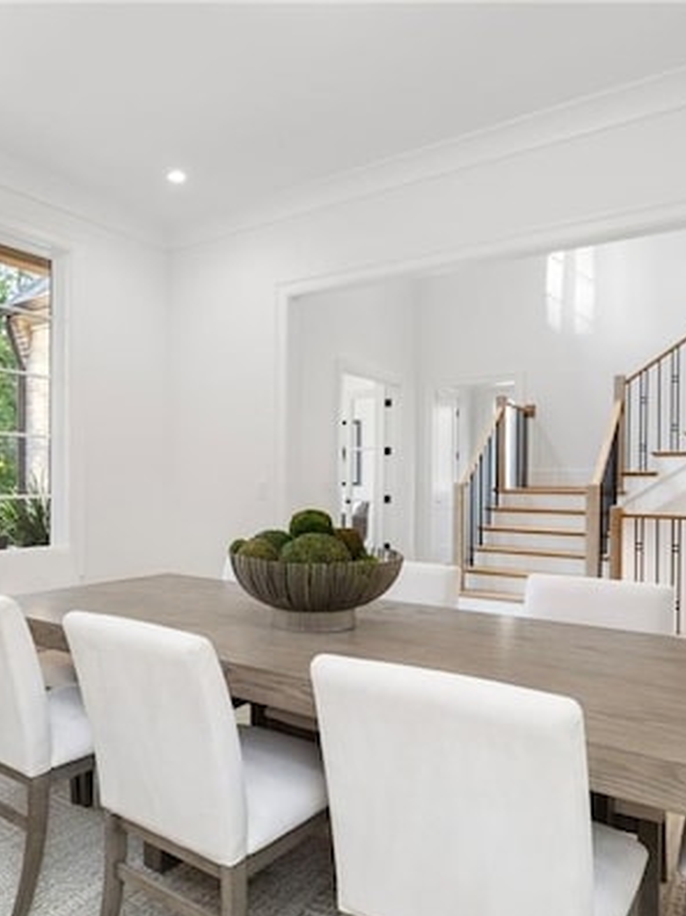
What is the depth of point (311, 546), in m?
1.797
